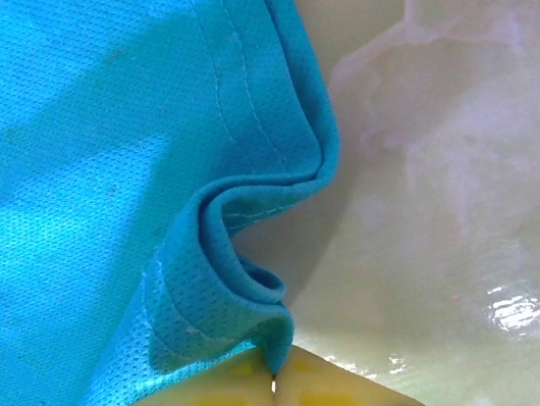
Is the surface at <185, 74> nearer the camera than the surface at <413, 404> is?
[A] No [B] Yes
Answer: A
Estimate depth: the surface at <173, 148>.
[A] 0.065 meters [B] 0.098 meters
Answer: B
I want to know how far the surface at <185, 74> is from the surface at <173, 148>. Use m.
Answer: 0.018 meters
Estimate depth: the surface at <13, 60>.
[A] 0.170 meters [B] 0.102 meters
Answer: B
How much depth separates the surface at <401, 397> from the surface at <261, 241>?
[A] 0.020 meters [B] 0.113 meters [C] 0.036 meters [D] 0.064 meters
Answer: C
